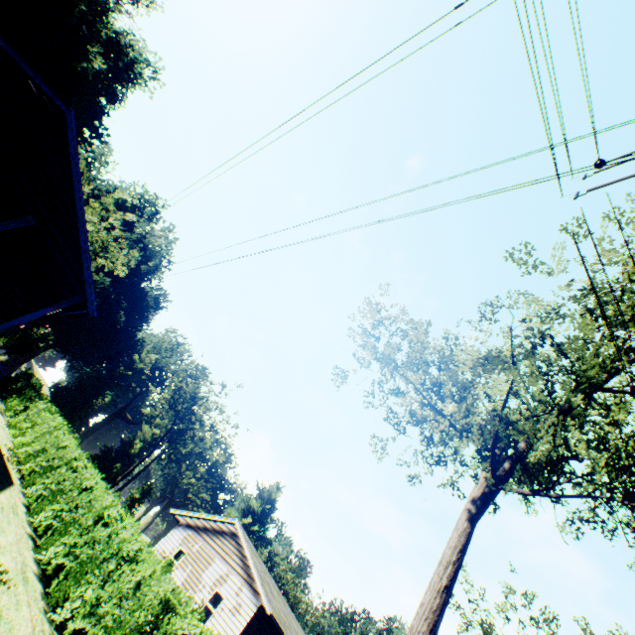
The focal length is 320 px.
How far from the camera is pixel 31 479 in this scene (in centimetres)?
1340

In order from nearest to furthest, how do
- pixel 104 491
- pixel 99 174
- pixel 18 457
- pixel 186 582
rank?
pixel 104 491, pixel 18 457, pixel 186 582, pixel 99 174

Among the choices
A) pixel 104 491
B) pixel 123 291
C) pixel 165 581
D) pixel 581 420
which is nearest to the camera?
pixel 165 581

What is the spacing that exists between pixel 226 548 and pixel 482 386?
19807 mm

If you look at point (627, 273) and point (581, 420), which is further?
point (581, 420)

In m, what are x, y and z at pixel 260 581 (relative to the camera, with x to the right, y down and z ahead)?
(-3.14, 14.57, 17.50)

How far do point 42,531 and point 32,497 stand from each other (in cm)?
409

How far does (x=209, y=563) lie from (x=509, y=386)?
69.8 ft

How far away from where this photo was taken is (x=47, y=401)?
24609mm

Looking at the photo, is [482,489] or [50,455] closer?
[482,489]

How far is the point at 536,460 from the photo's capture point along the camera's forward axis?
9016 millimetres

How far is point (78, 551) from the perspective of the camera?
29.0 feet

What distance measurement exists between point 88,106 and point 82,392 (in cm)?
5525

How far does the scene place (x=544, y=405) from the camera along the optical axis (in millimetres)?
14586

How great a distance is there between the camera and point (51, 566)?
8.72 metres

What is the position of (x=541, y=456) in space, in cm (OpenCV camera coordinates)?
(655, 408, 930)

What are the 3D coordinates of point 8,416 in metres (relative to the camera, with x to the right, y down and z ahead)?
(-22.98, 7.34, 23.61)

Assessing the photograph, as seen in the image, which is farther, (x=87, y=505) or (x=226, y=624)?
(x=226, y=624)

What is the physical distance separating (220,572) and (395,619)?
6108 centimetres

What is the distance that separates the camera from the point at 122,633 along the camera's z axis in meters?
6.37

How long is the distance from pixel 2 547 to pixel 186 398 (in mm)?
46491

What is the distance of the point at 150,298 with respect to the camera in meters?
62.8

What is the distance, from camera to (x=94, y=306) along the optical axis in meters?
9.70
